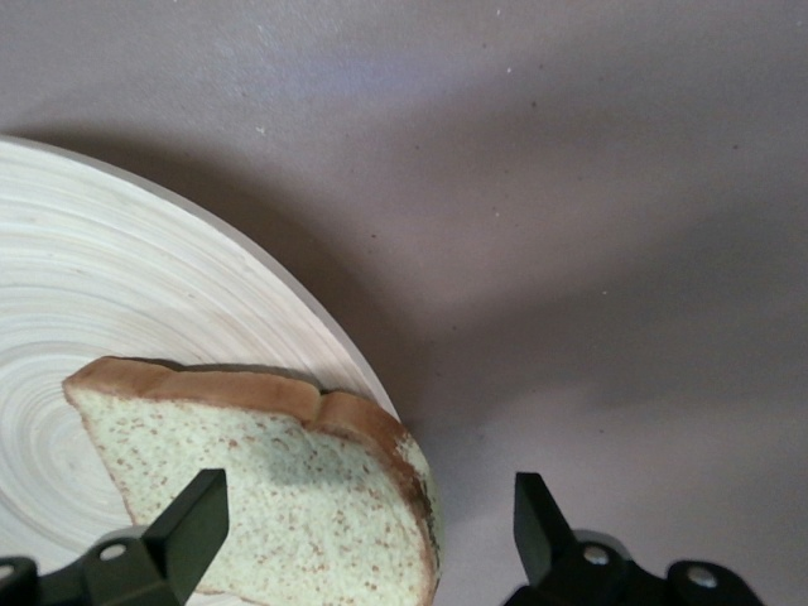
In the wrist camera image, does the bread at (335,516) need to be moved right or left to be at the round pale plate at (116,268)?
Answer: left
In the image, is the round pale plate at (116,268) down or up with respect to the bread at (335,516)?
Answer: up
